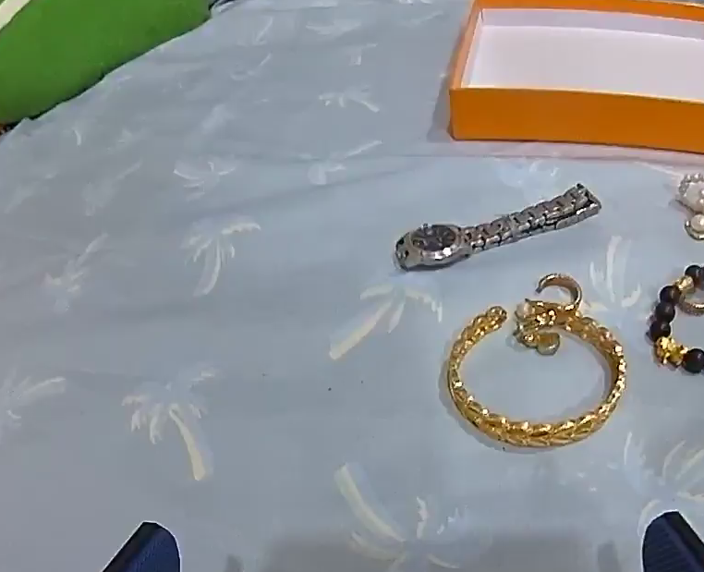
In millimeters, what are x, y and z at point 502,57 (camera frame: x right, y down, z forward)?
(105, -169, 381)

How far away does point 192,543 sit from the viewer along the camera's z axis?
16.1 cm

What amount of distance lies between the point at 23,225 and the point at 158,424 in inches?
9.31

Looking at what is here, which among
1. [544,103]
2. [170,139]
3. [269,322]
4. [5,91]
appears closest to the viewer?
[269,322]

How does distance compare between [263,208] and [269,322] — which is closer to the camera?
[269,322]

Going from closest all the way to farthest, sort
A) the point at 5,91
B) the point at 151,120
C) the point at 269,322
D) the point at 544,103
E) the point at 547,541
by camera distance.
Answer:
1. the point at 547,541
2. the point at 269,322
3. the point at 544,103
4. the point at 151,120
5. the point at 5,91

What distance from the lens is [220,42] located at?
52.3 centimetres

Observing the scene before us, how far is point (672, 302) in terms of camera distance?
0.185 metres

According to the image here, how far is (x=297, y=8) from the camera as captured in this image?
54.3cm

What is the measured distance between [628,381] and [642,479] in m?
0.038

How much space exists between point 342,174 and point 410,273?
0.089m

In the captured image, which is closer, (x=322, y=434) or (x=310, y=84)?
(x=322, y=434)

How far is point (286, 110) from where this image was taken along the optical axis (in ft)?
1.228

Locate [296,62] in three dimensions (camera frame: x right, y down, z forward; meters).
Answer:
(-0.048, -0.185, 0.445)

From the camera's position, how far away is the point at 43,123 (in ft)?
1.642

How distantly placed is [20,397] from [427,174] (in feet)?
0.723

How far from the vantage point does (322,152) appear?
0.317 m

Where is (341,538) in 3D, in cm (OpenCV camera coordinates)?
(-0.4, 7.3, 15.3)

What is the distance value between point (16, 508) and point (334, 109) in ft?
0.959

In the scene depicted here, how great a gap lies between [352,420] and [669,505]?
4.08 inches

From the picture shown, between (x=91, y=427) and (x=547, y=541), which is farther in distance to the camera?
(x=91, y=427)

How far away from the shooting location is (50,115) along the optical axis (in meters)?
0.513

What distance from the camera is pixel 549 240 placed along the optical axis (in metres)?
0.224
